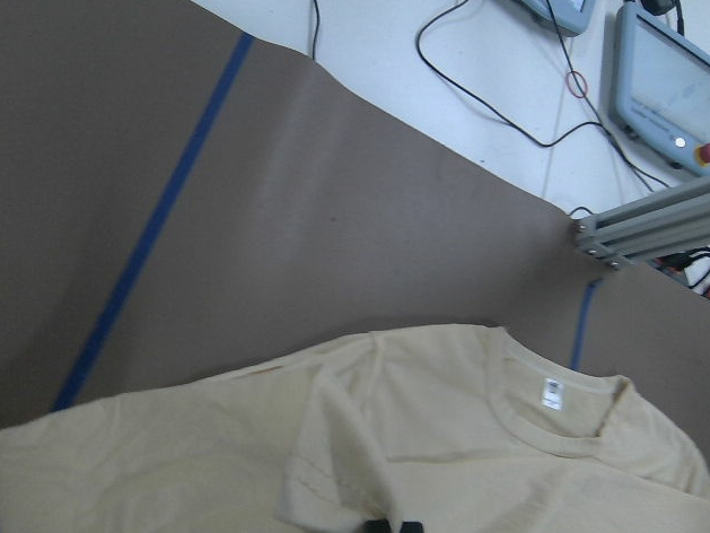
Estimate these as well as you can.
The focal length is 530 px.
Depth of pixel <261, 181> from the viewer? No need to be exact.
about 40 centimetres
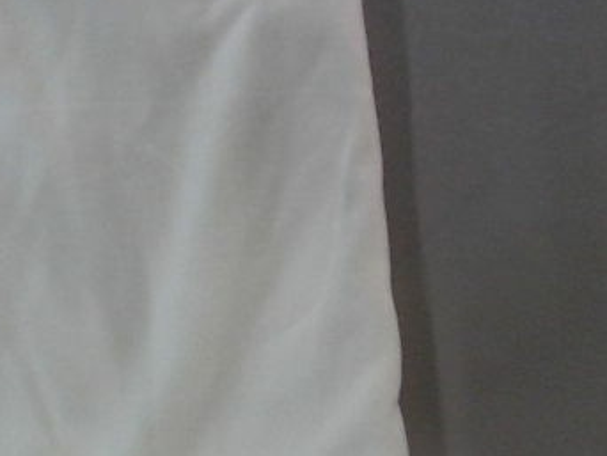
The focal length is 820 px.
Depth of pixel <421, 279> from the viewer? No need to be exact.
about 17 centimetres
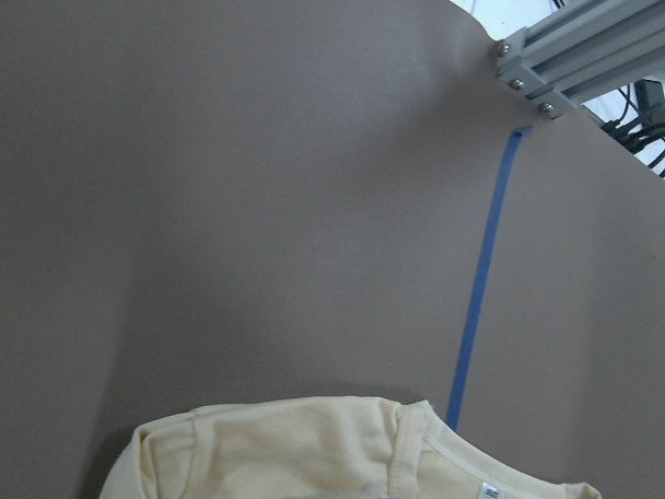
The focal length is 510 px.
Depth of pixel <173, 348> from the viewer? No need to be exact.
about 24 centimetres
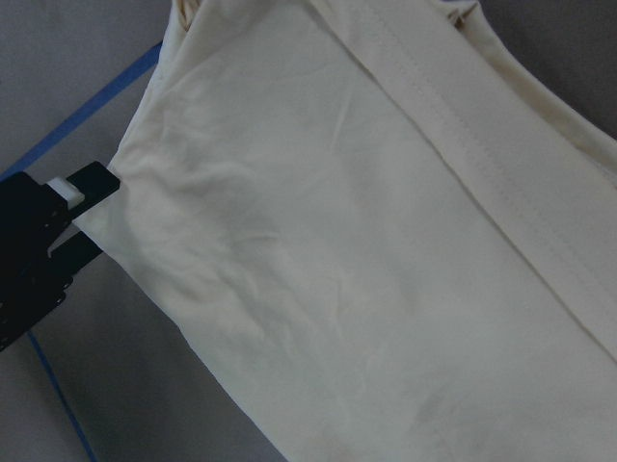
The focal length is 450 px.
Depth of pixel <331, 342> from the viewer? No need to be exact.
about 28 centimetres
